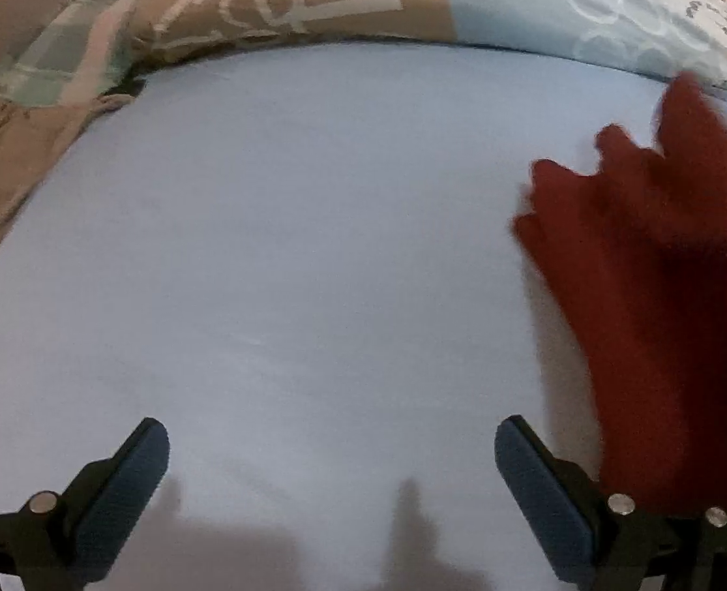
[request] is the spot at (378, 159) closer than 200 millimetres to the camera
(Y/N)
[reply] N
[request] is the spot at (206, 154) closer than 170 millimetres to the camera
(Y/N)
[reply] N
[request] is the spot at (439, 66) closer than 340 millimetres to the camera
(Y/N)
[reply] N
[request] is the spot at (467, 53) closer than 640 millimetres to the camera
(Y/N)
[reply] Y
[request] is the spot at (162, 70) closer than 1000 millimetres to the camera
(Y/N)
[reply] Y
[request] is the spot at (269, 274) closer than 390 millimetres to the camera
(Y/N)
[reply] Y
